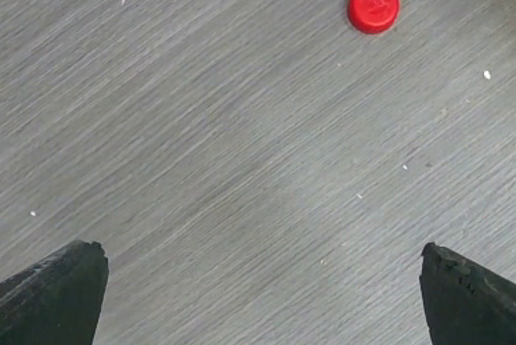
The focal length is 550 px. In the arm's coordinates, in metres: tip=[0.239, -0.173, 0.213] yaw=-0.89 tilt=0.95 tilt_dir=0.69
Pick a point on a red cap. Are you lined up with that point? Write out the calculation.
Red cap: at (374, 4)
Spot straight below the gripper: (268, 241)
Error right in the image ≈ 0.066 m
Error up in the image ≈ 0.147 m
Image right, in the arm's axes = (cos(yaw), sin(yaw)) = (cos(-0.89), sin(-0.89)) = (0.629, -0.777)
Image up, in the arm's axes = (-sin(yaw), cos(yaw)) = (0.777, 0.629)
Move = error right × image right + error up × image up = 0.066 × (0.629, -0.777) + 0.147 × (0.777, 0.629) = (0.156, 0.041) m
Target = tip + move = (0.239, -0.173) + (0.156, 0.041) = (0.395, -0.132) m
Length of the move = √(0.156² + 0.041²) = 0.161 m
Lined up (within 0.02 m)? 0.161 ≥ 0.02, so no
